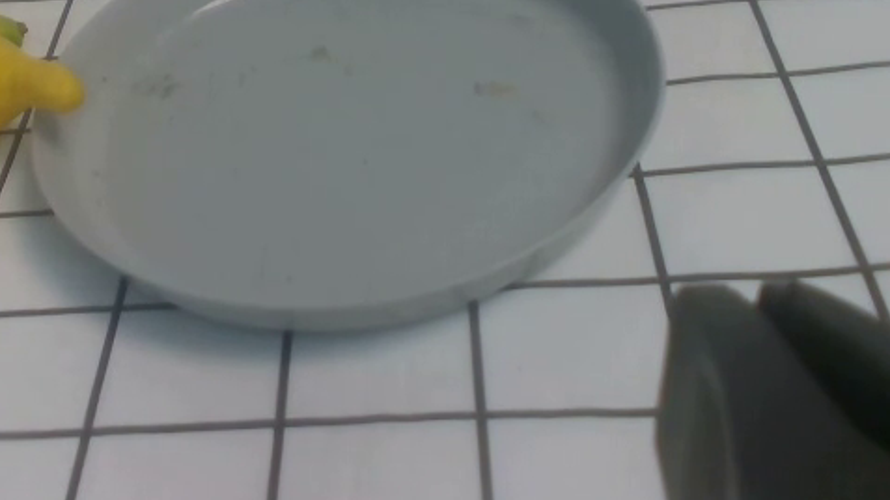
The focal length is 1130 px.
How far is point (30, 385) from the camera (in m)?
0.299
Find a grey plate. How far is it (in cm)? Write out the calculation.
Pixel: (347, 109)
Endpoints: (34, 120), (655, 120)
Apparent size = 655 − 34 = 621 px
Actual size ≈ 18.7 cm
Distance = focal length × actual size ÷ apparent size = 1130 × 18.7 ÷ 621 = 34.0 cm
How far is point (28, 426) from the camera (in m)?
0.289
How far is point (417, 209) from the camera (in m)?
0.320
